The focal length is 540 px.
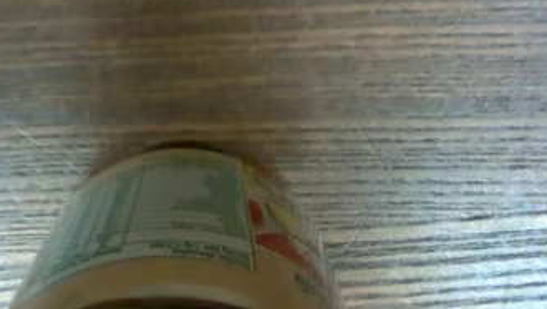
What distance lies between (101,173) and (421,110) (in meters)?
0.08

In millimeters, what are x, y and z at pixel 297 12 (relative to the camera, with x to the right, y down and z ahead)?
(5, -30, 118)

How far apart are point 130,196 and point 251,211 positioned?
2.4 cm

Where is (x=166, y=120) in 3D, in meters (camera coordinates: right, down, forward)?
(-0.025, -0.008, 0.123)

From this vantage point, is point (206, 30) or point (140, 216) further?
point (206, 30)

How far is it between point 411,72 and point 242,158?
0.04 metres

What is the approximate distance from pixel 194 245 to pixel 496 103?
8.2cm

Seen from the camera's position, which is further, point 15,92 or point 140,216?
point 15,92

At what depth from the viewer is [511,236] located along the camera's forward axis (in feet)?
0.47

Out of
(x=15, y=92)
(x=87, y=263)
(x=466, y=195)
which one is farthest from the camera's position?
(x=466, y=195)

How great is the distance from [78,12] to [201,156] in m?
0.04

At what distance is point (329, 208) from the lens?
0.14 m

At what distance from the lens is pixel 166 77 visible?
0.391 ft

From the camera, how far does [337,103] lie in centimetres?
12.6

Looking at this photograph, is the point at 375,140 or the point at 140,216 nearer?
the point at 140,216

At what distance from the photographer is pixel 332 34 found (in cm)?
12.0

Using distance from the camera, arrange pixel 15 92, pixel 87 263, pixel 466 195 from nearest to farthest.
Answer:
pixel 87 263
pixel 15 92
pixel 466 195

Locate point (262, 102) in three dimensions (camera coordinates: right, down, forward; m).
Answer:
(-0.003, -0.012, 0.124)

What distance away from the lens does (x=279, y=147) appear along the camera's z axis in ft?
0.42

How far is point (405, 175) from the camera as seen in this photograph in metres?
0.14

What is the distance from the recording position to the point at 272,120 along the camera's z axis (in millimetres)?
126

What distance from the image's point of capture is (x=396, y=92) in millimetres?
127
